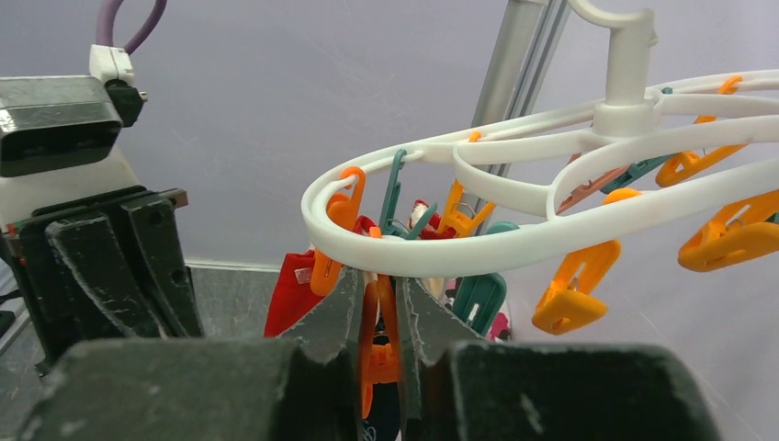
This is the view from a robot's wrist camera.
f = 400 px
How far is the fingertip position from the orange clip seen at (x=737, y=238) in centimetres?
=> Approx. 13.0 cm.
